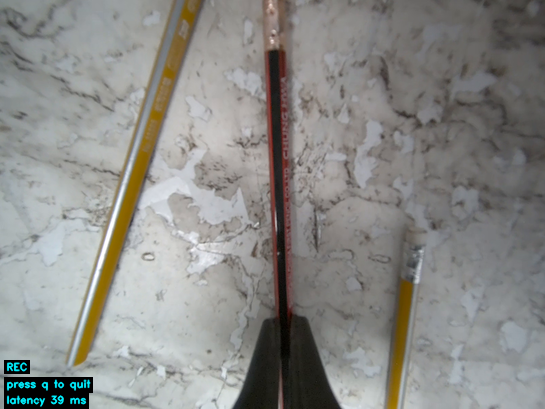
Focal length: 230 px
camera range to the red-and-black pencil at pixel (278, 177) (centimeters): 8.4
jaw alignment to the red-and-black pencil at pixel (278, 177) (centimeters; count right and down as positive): [-0.1, -5.8]
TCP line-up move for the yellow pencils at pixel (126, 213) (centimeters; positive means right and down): [-6.0, -4.5]
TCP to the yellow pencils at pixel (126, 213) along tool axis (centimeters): 1.4
